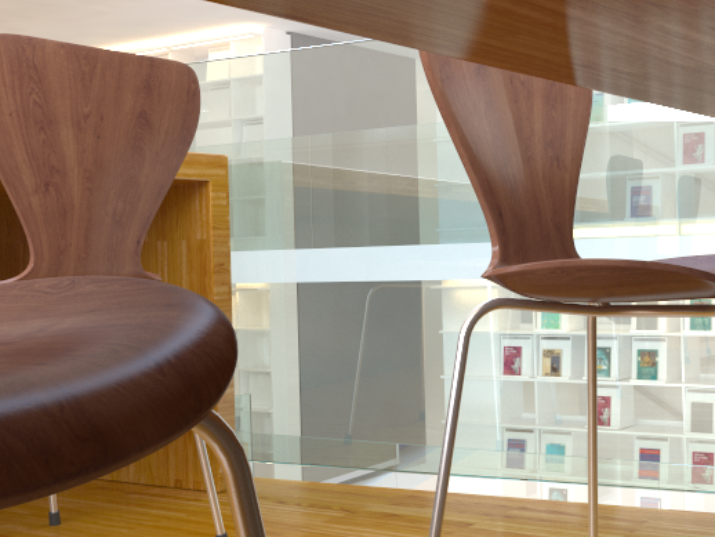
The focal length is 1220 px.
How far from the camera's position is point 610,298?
3.82 ft

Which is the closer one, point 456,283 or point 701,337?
point 701,337

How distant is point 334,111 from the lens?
87.1 inches

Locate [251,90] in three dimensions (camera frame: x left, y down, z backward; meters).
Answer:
(0.20, -0.33, -2.31)

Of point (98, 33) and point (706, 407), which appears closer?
point (706, 407)

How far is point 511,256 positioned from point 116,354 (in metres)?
0.84

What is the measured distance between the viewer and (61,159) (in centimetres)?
156

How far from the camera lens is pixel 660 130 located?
1.90m

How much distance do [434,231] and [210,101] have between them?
55 cm

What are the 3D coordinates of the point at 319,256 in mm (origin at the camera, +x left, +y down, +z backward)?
(68, -23, -2235)

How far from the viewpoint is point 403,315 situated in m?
2.14

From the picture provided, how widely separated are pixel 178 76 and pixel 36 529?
762 mm

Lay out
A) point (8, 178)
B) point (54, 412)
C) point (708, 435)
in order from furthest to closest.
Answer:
1. point (708, 435)
2. point (8, 178)
3. point (54, 412)

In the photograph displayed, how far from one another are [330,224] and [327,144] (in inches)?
5.7

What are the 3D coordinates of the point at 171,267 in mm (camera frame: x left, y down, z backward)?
(339, -3, -2258)

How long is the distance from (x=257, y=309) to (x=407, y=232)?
1.16ft

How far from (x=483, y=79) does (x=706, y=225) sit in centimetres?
68

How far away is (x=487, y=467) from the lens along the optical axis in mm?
2065

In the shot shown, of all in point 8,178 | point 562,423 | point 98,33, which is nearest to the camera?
point 8,178

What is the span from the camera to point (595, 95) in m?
1.95

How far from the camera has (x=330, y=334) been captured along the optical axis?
2.23m

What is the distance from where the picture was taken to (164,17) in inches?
376

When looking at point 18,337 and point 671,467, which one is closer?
point 18,337
